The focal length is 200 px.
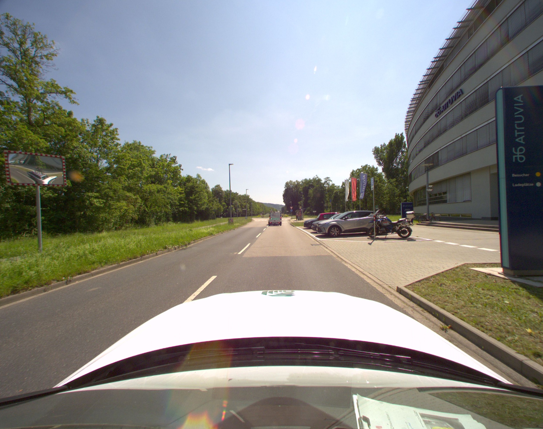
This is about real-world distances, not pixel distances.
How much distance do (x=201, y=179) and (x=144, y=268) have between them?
4000 centimetres

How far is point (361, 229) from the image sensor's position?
12.4m

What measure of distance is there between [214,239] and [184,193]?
92.7 ft

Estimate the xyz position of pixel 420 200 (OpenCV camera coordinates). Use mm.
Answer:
(23494, -2024, 32894)

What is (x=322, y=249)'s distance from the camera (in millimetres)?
8753

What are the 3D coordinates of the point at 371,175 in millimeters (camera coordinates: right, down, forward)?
(21388, -8297, 44934)

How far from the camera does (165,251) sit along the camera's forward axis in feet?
31.4

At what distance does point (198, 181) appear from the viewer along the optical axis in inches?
1723

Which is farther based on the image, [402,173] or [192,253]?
[402,173]

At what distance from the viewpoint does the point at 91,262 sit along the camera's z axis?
20.3 feet

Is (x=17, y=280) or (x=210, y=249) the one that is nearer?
(x=17, y=280)

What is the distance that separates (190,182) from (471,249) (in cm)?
4535

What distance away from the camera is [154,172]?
37404 mm

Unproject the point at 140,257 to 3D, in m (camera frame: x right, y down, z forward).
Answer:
(-5.24, 1.71, 7.90)

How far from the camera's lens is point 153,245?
9.11 meters

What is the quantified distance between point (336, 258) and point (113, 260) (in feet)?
24.8

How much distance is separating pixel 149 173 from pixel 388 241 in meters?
32.4

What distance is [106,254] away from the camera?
22.9 ft

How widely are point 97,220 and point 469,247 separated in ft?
89.5

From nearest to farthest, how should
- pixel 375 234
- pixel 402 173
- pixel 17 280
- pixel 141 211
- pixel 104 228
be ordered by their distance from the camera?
pixel 17 280 → pixel 375 234 → pixel 104 228 → pixel 141 211 → pixel 402 173

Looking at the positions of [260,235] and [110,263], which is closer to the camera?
[110,263]

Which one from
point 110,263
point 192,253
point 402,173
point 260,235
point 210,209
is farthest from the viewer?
point 402,173

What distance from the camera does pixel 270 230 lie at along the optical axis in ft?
65.2
